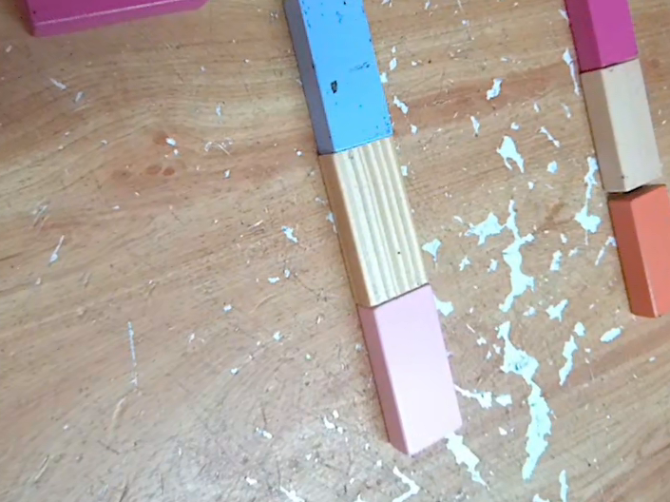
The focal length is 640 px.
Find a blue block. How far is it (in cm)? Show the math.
Position in the image: (335, 56)
Edge pixels: (300, 75), (376, 57)
Span in pixels = sqrt((376 - 300)**2 + (75 - 57)**2) = 78 px
Physical span ~ 3.2 cm
Depth = focal length * physical span / span in pixels = 640 * 3.2 / 78 = 26.3 cm
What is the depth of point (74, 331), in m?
0.22
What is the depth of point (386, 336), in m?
0.26
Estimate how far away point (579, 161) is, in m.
0.33
